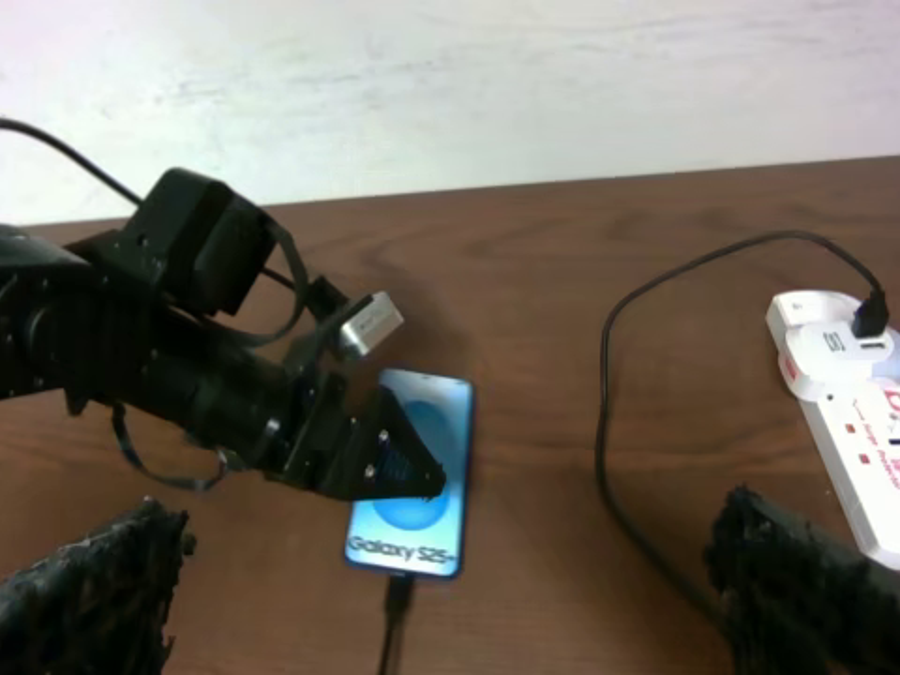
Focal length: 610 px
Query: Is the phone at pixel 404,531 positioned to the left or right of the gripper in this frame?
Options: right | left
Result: left
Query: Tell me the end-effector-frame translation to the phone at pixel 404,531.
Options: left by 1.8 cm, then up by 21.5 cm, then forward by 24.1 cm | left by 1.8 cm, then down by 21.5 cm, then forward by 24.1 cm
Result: left by 1.8 cm, then down by 21.5 cm, then forward by 24.1 cm
